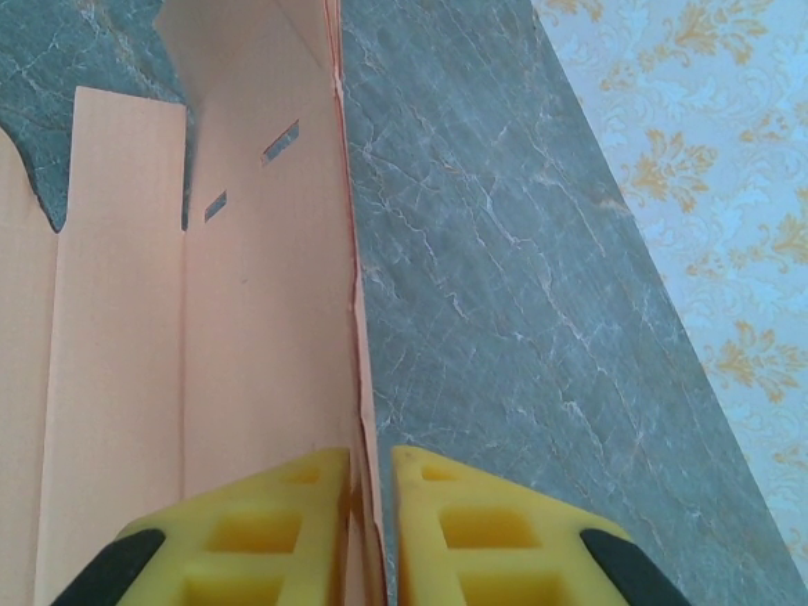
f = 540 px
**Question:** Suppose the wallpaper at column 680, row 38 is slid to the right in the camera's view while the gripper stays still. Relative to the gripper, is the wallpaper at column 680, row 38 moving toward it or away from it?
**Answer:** Away from it.

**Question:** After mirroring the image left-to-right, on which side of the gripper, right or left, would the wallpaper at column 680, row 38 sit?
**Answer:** Left.

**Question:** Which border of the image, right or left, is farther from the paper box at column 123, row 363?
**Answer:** Right.

